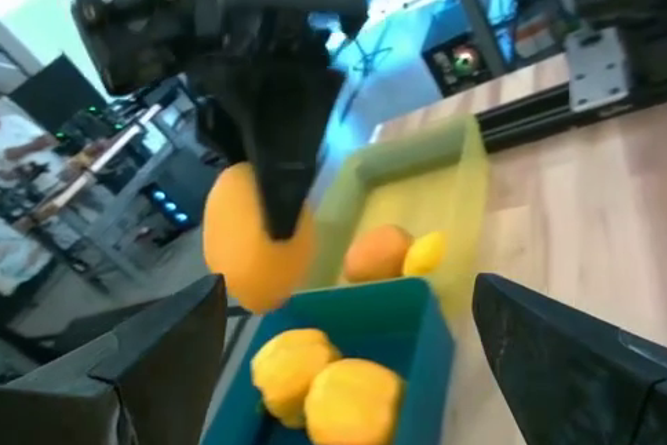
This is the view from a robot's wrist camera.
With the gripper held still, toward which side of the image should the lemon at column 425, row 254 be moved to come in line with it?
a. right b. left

b. left

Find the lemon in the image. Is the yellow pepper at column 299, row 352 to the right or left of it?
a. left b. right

a. left

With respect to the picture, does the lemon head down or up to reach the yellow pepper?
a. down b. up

a. down

